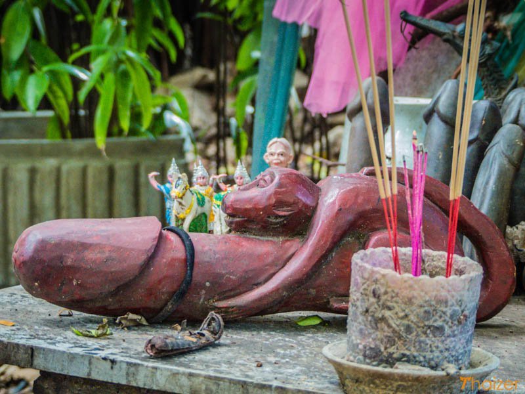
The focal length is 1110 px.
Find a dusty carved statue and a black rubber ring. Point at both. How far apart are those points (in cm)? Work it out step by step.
Dusty carved statue: pixel (249, 257), depth ~ 108.6 cm
Black rubber ring: pixel (187, 276), depth ~ 106.8 cm
Difference across the image ~ 6.2 cm
Depth difference = 108.6 - 106.8 = 1.8 cm
Total distance = sqrt(difference across the image**2 + depth difference**2) = sqrt(6.2**2 + 1.8**2) = 6.5 cm
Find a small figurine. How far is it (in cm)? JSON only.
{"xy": [220, 196], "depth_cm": 123.3}
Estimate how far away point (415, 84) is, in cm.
166.6
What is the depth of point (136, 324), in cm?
108.4
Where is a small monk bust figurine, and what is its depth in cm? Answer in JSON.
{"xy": [279, 153], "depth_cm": 125.4}
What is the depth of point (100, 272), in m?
1.05
